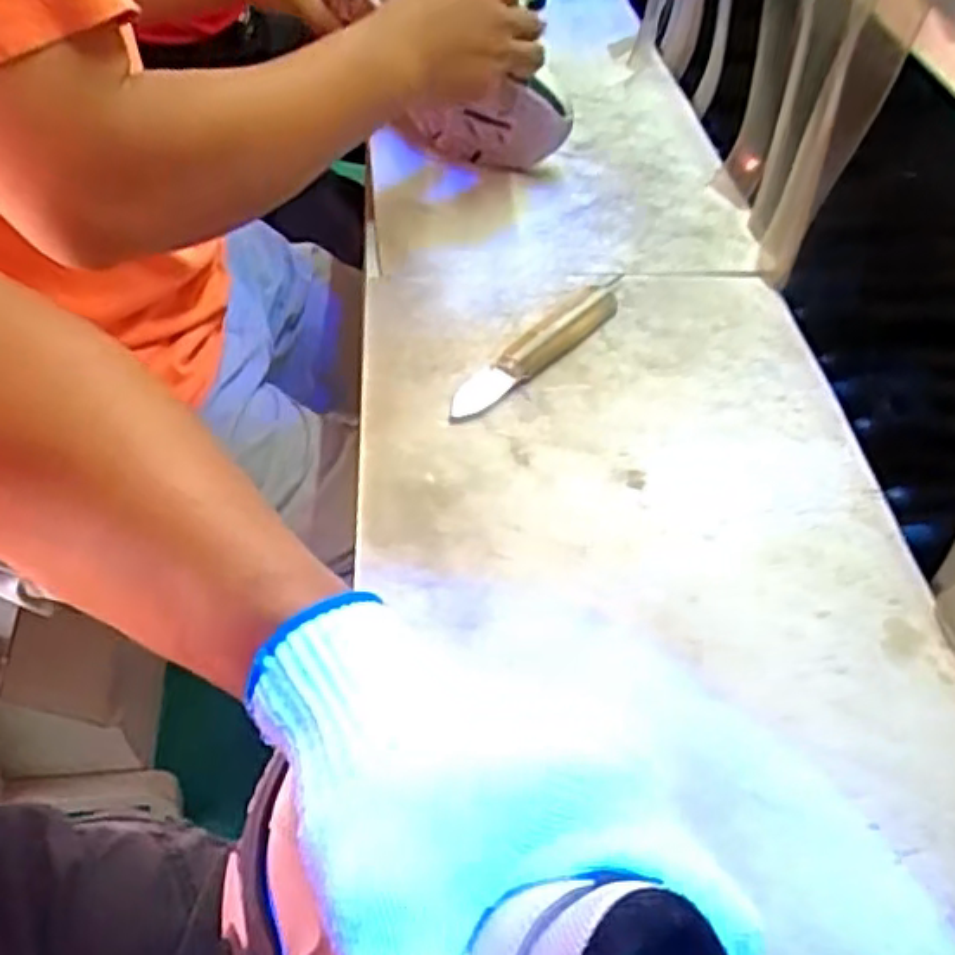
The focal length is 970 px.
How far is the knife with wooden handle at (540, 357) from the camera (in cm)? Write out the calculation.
Edges: (450, 421), (617, 284)
Actual size ≈ 13.7 cm
Size in pixels = √((617 − 450)² + (421 − 284)²) = 216 px
Distance from the camera = focal length × actual size / size in pixels = 970 × 13.7 / 216 = 61.5 cm
